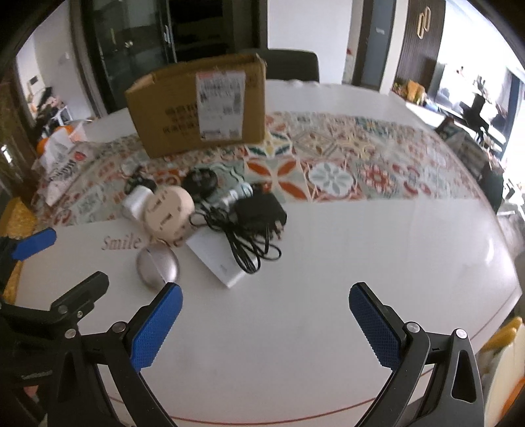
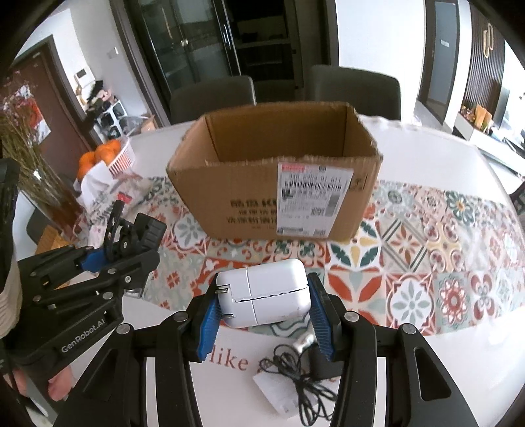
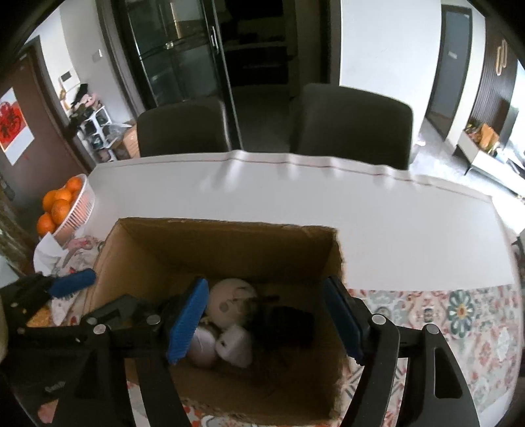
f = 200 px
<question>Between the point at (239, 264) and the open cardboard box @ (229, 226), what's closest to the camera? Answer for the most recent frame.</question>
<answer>open cardboard box @ (229, 226)</answer>
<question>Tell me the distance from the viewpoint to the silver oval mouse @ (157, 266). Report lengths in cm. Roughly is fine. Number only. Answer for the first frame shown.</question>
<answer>20</answer>
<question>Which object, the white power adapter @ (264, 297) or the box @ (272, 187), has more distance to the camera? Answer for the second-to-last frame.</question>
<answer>box</answer>
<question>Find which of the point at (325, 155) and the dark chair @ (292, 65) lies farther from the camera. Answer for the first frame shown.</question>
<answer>dark chair @ (292, 65)</answer>
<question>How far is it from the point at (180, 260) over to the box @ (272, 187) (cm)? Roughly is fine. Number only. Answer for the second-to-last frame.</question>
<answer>21</answer>
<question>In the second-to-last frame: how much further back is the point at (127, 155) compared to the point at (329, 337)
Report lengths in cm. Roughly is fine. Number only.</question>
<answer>44</answer>
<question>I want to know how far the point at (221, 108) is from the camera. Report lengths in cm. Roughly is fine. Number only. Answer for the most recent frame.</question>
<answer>46</answer>
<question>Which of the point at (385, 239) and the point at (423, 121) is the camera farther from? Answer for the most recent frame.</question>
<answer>point at (423, 121)</answer>
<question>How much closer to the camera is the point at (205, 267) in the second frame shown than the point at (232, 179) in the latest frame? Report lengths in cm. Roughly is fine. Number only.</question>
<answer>12</answer>
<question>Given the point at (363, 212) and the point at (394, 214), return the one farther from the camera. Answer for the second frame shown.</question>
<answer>point at (394, 214)</answer>
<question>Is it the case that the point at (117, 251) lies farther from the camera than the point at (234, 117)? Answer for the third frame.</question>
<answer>No</answer>
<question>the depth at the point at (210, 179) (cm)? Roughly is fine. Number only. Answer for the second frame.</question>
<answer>20</answer>
